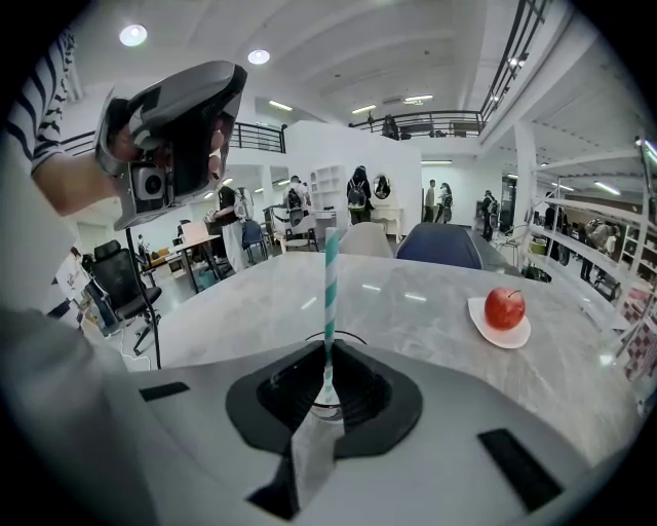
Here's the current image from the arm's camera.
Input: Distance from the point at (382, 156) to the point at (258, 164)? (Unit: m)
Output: 3.4 m
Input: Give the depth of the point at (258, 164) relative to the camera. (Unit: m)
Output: 3.7 m
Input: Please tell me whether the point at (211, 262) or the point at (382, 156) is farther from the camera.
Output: The point at (382, 156)
